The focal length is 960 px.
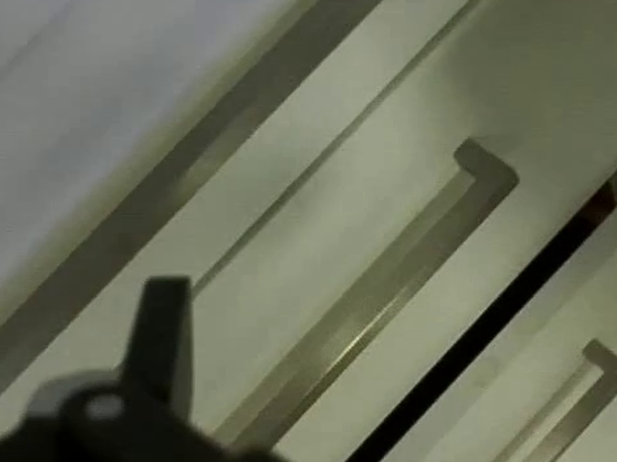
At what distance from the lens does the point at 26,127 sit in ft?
1.01

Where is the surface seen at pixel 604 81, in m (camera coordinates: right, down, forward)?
(0.169, -0.086, 0.557)

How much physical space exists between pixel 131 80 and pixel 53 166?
4.0 cm

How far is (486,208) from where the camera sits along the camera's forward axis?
0.48 meters

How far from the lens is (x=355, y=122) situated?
1.393 ft

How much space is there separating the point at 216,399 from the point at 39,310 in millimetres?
149

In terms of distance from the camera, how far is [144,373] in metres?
0.13

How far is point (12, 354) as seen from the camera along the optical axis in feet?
1.09

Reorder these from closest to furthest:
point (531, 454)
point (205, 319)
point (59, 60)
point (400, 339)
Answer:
point (59, 60) < point (205, 319) < point (400, 339) < point (531, 454)

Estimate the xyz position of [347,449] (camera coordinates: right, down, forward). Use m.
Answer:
(0.023, 0.132, 0.588)

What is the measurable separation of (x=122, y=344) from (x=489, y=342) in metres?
0.30

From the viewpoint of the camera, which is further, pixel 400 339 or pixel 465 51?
pixel 400 339

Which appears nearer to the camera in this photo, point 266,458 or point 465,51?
point 266,458

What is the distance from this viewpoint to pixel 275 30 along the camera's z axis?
0.36m

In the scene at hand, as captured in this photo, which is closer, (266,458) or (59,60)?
(266,458)

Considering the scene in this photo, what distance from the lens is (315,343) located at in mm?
476

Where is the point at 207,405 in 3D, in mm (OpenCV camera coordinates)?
(-49, 84, 464)

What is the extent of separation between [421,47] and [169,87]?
0.441 ft

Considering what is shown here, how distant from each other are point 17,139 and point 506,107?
27.5cm

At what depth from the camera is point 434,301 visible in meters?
0.56

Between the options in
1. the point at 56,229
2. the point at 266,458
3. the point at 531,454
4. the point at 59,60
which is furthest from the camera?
the point at 531,454

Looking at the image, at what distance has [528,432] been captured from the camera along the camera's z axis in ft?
2.22

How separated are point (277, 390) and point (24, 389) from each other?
0.483ft
